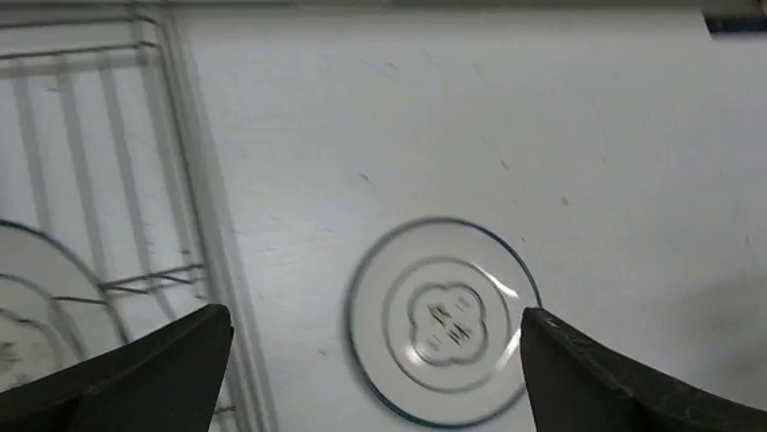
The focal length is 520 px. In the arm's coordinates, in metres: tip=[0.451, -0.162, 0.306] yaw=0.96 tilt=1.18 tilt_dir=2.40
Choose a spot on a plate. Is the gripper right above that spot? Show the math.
Plate: pixel (441, 294)
Where the gripper would land: (278, 374)
Offset right in the picture ≈ 0.138 m
Offset up in the picture ≈ 0.073 m
Picture right, in the arm's axes = (cos(yaw), sin(yaw)) = (cos(0.96), sin(0.96)) = (0.574, 0.819)
Picture up, in the arm's axes = (-sin(yaw), cos(yaw)) = (-0.819, 0.574)
Move = offset right × picture right + offset up × picture up = 0.138 × (0.574, 0.819) + 0.073 × (-0.819, 0.574) = (0.019, 0.155) m
New position = tip + move = (0.451, -0.162) + (0.019, 0.155) = (0.470, -0.007) m
Distance to move = √(0.019² + 0.155²) = 0.156 m
Lined up (within 0.02 m)? 0.156 ≥ 0.02, so no
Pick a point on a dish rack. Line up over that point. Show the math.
Dish rack: pixel (95, 158)
Where the gripper would land: (278, 374)
Offset right in the picture ≈ -0.156 m
Offset up in the picture ≈ 0.165 m
Picture right, in the arm's axes = (cos(yaw), sin(yaw)) = (cos(0.96), sin(0.96)) = (0.574, 0.819)
Picture up, in the arm's axes = (-sin(yaw), cos(yaw)) = (-0.819, 0.574)
Move = offset right × picture right + offset up × picture up = -0.156 × (0.574, 0.819) + 0.165 × (-0.819, 0.574) = (-0.225, -0.033) m
New position = tip + move = (0.451, -0.162) + (-0.225, -0.033) = (0.226, -0.195) m
Distance to move = √((-0.225)² + (-0.033)²) = 0.227 m
Lined up already (within 0.02 m)? 0.227 ≥ 0.02, so no
